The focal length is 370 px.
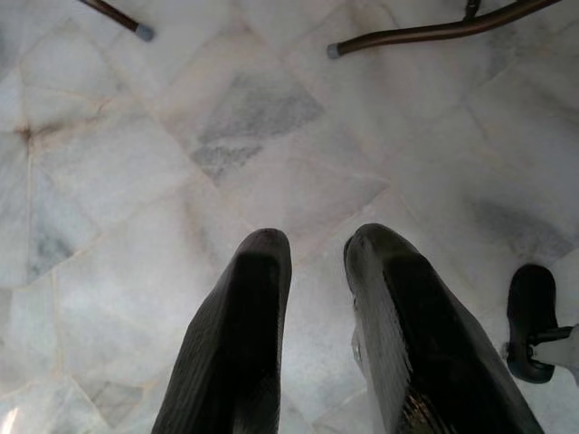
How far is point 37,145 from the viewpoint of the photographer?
0.763 metres

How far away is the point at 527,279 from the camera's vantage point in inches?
25.13

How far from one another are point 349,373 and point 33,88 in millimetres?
874

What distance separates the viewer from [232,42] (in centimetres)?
72.4

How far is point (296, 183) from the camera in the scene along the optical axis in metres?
0.695

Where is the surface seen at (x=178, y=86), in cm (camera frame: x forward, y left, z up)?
(73.1, 22.6, 25.9)

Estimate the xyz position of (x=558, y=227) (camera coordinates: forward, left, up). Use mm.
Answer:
(649, -476, -20)

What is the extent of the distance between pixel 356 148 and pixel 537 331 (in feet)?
1.427

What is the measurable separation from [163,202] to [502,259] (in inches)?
25.29

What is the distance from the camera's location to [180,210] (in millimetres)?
716

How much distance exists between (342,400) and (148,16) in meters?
0.847

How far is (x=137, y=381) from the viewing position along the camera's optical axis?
710 mm

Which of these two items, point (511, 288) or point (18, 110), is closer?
point (511, 288)

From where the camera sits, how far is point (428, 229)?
66.7 cm

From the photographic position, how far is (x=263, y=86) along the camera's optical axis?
28.01 inches

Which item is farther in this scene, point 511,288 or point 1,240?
point 1,240

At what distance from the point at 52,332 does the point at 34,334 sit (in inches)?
1.56

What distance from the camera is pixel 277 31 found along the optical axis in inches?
28.15

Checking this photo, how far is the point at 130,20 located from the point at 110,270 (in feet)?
1.622

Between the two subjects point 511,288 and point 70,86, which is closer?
point 511,288

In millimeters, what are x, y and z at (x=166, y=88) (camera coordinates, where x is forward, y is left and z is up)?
(734, 251, 257)
